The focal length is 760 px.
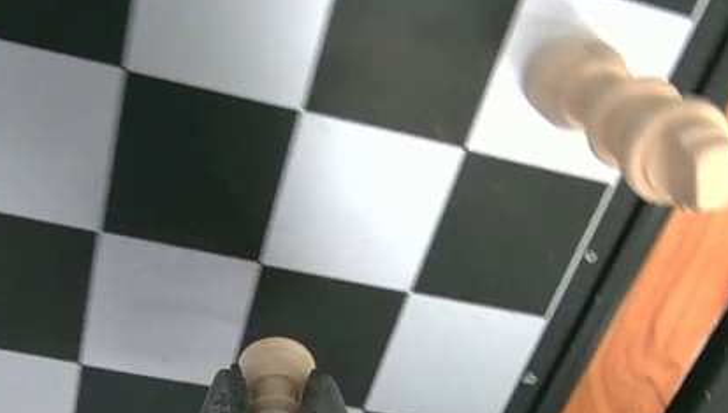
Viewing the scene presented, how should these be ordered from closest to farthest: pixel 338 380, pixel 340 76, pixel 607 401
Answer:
pixel 340 76, pixel 338 380, pixel 607 401

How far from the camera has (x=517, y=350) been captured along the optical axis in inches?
7.43

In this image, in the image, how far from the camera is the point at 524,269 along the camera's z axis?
17.9 centimetres

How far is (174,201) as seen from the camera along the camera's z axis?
0.159 m

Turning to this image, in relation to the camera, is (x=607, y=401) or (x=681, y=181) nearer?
(x=681, y=181)

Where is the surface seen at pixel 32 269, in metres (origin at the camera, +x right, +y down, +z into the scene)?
(-0.073, 0.014, 0.160)

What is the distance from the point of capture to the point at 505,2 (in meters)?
0.154

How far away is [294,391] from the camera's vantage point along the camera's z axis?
0.127m

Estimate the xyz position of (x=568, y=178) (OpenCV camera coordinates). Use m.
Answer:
(0.044, -0.006, 0.171)

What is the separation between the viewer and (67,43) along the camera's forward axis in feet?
0.469

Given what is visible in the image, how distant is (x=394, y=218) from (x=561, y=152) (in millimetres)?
38

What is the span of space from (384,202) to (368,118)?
1.9 cm

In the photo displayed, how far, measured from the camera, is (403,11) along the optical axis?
0.151 m

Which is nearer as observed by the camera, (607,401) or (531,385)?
(531,385)

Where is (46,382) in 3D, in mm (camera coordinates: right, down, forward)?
(-76, 42, 172)

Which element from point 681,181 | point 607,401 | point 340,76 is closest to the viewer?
point 681,181

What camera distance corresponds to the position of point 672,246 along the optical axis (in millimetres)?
208

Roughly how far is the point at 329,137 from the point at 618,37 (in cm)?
6.0

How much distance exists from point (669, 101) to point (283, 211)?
0.254ft

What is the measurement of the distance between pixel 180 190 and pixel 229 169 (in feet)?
0.037

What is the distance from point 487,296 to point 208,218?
68 mm

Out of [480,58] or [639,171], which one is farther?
[480,58]

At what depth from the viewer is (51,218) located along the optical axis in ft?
0.512
